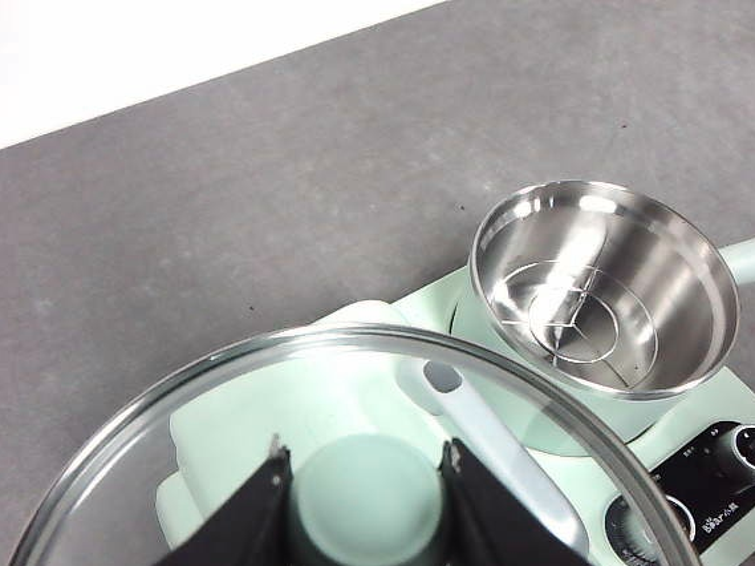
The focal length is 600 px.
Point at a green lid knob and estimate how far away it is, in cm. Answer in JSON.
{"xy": [365, 514], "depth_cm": 9.7}
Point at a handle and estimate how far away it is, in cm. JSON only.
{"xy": [754, 259], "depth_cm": 40.5}
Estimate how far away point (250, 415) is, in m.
0.274
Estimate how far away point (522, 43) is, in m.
0.723
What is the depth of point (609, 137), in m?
0.641
